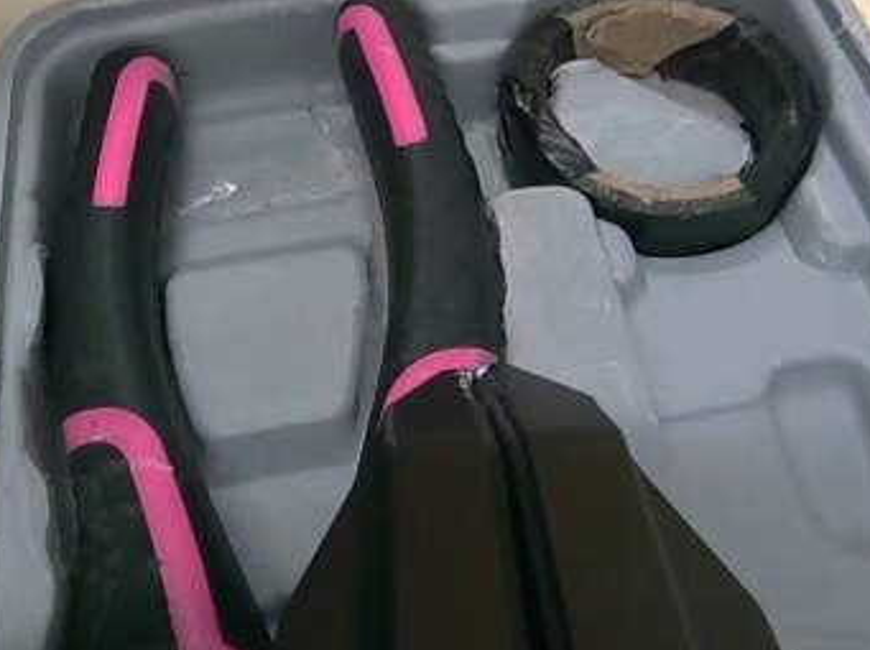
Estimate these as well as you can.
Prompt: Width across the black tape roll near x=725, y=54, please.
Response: 0.044 m.

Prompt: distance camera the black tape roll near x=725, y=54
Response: 0.149 m.

